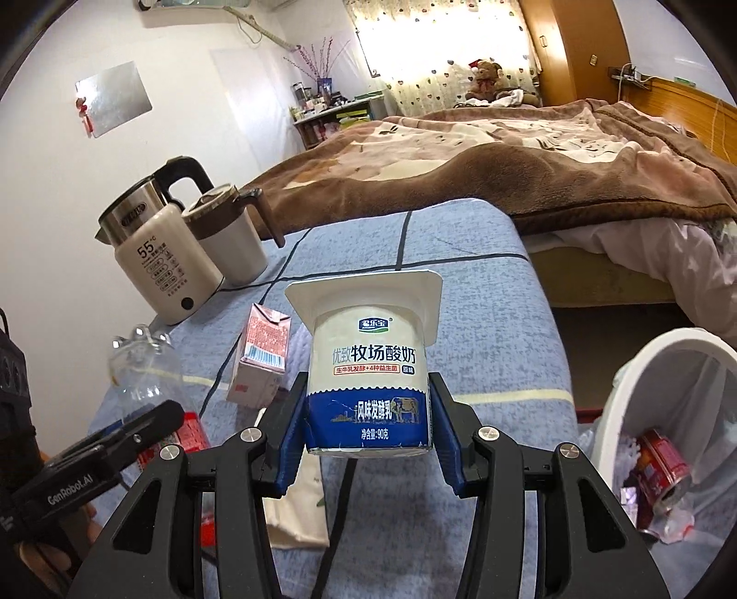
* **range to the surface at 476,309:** 22.3 centimetres.
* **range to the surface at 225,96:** 129.8 centimetres.
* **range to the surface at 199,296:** 38.0 centimetres.
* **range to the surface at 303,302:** 11.4 centimetres.
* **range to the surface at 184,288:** 36.0 centimetres.
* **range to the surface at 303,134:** 212.0 centimetres.
